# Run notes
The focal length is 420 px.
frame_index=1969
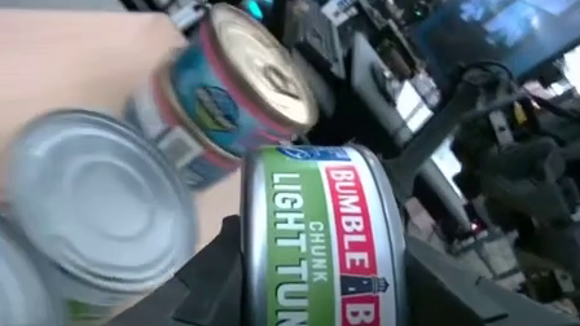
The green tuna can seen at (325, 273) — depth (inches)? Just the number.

3.3

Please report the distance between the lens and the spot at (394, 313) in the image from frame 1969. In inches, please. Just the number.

3.3

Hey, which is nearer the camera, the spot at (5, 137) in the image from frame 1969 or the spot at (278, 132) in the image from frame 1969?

spot at (5, 137) in the image from frame 1969

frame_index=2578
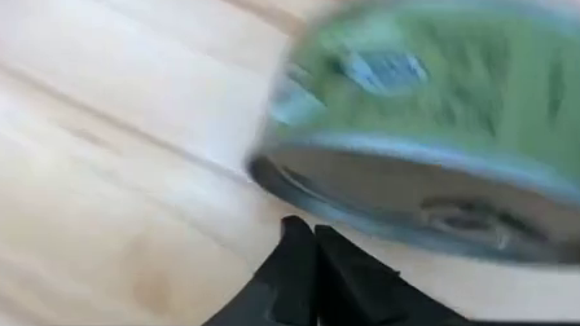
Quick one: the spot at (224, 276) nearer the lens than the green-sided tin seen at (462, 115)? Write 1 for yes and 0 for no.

0

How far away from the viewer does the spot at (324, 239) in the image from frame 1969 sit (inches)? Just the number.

3.4

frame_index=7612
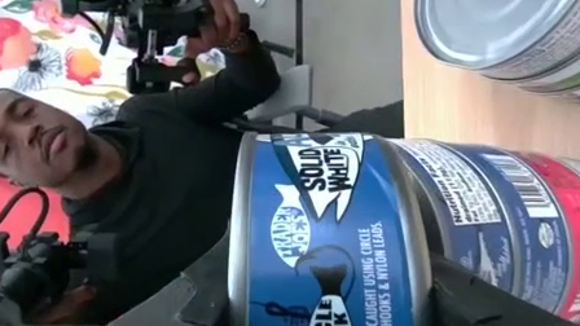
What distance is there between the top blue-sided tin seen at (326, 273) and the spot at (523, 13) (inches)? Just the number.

6.1

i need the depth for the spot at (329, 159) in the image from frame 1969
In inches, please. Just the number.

4.1

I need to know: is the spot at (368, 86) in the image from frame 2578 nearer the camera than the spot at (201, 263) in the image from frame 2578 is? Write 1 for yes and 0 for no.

1

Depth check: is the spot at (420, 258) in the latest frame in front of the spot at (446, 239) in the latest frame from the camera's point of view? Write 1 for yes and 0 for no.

1

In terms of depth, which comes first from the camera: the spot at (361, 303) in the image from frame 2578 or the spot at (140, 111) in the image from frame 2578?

spot at (361, 303) in the image from frame 2578

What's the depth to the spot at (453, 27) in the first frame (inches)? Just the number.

46.8

